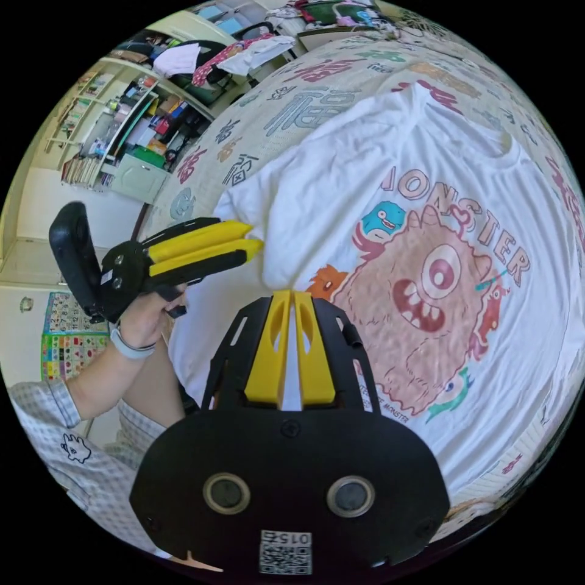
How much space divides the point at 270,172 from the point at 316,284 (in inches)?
7.18

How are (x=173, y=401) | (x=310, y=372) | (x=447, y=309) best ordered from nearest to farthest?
(x=310, y=372), (x=447, y=309), (x=173, y=401)

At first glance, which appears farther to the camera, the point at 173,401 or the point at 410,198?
the point at 173,401

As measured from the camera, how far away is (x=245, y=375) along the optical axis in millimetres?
65

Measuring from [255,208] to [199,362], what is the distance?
0.258 meters

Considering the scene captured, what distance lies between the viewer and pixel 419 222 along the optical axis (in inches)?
5.06

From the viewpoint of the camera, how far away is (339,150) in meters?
0.166

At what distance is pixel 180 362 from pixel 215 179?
0.372m

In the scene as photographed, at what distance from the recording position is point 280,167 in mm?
200

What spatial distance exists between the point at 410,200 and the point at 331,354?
0.555ft

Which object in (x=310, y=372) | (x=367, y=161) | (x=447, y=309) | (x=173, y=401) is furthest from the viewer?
(x=173, y=401)

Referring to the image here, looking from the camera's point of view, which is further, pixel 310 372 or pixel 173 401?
pixel 173 401

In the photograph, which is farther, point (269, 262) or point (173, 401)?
point (173, 401)

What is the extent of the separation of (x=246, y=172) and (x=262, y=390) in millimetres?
310

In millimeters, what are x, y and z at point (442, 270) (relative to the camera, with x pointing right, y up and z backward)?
(134, 26, -119)

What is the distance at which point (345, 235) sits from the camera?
162 millimetres

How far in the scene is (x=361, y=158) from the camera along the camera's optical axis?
154mm

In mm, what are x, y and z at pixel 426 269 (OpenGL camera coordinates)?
(119, 27, -127)

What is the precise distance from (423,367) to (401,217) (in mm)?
143

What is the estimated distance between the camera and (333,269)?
6.45 inches

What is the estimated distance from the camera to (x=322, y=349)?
76 millimetres

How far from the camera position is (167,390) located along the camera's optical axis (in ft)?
1.013

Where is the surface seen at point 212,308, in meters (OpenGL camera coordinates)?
(-0.126, -0.015, -0.242)
